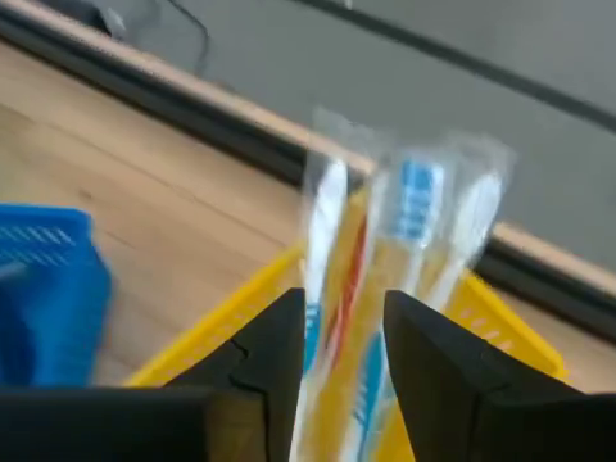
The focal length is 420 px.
Prompt: Need to know the nearer one: the spot at (x=49, y=235) or the spot at (x=573, y=64).
Response: the spot at (x=49, y=235)

Prompt: Is it more than 11 cm from the camera to the yellow basket at (x=510, y=340)?
Response: yes

Prompt: Calculate the distance from the yellow basket at (x=510, y=340) to the spot at (x=322, y=60).
Response: 114 cm

Prompt: Depth-wise, the spot at (x=462, y=383) or the spot at (x=322, y=60): which comes first?
Response: the spot at (x=462, y=383)

Prompt: distance camera the spot at (x=439, y=94)
Response: 115 cm

